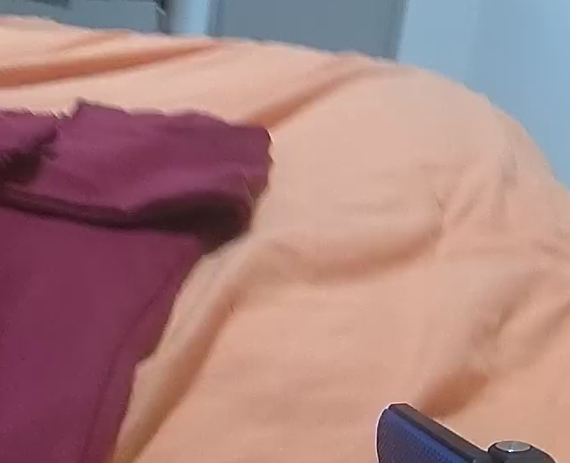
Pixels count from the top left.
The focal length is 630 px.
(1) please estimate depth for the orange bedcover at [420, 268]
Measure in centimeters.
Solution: Around 35.5cm.
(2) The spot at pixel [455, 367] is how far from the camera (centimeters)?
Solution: Around 25.2cm.
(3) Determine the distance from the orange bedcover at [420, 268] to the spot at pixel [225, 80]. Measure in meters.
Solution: Around 0.409m.
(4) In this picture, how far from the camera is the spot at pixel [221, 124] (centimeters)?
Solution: Around 47.8cm.
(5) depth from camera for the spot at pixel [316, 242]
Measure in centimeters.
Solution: Around 34.1cm.
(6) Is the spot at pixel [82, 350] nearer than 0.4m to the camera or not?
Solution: Yes.
